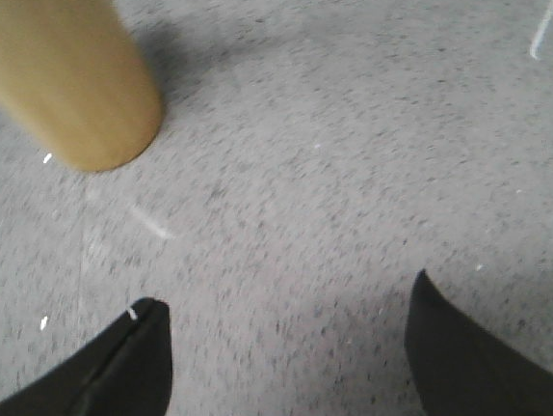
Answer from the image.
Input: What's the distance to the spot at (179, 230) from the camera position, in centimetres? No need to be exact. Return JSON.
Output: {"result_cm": 28}
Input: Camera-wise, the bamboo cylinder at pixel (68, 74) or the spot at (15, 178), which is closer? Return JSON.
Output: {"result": "bamboo cylinder at pixel (68, 74)"}
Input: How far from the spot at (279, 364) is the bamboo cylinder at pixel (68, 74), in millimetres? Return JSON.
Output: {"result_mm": 180}
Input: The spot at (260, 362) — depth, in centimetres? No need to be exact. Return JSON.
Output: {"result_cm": 25}
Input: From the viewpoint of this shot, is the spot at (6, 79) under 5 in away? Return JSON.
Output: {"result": false}
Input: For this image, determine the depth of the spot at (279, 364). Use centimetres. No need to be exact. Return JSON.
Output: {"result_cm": 24}
